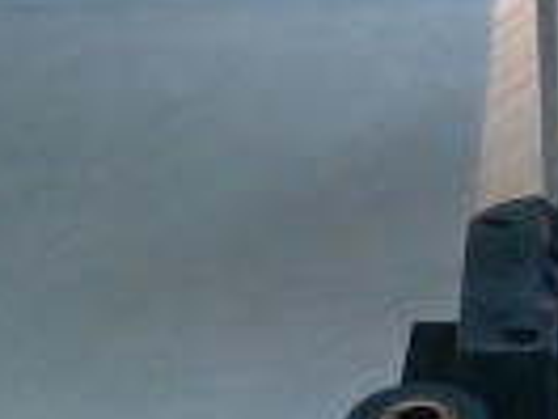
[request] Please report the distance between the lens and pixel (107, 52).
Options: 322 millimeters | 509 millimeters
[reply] 322 millimeters
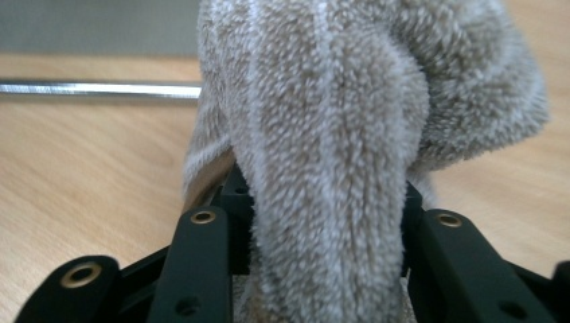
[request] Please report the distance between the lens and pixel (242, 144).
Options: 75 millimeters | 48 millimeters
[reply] 75 millimeters
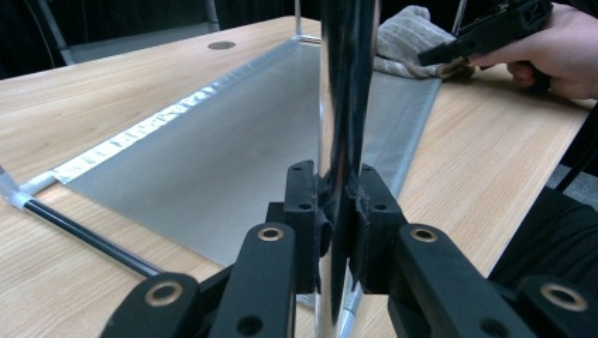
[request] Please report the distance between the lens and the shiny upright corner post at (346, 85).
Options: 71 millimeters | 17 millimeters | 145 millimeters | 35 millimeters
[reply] 71 millimeters
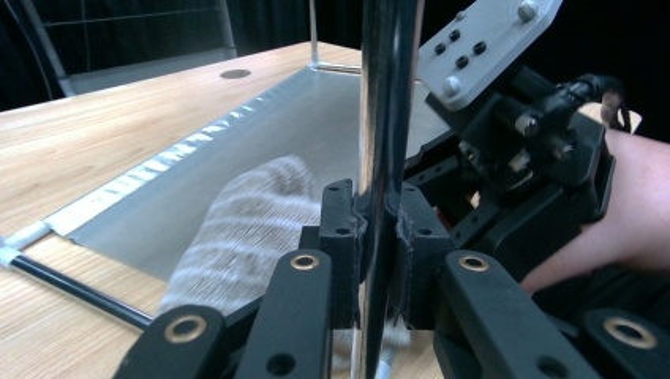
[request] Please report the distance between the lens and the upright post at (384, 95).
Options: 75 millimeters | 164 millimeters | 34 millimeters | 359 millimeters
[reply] 75 millimeters
